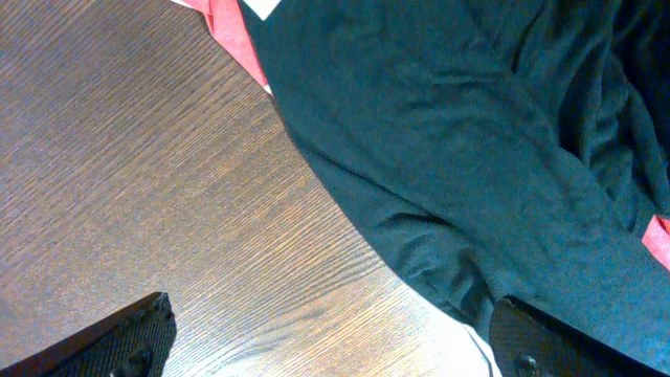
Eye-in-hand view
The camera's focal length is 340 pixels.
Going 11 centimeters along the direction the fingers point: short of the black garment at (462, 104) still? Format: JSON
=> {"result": true}
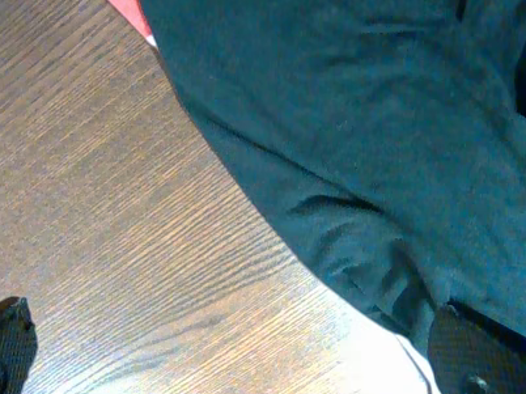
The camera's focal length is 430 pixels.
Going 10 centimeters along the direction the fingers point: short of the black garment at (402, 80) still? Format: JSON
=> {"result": true}
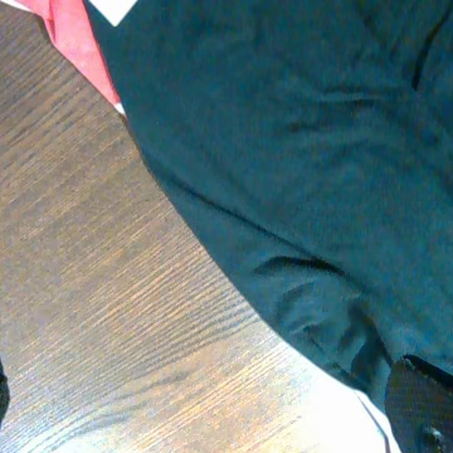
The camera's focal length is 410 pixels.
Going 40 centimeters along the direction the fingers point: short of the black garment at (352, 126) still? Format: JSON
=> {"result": false}
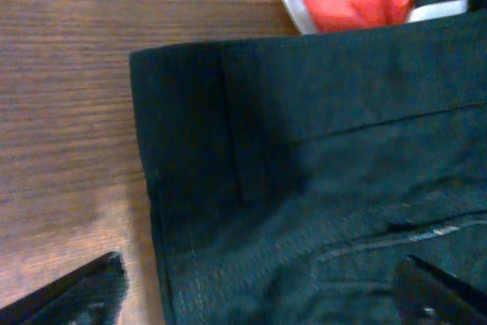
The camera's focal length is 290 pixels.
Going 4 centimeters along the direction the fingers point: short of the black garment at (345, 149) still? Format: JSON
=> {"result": true}
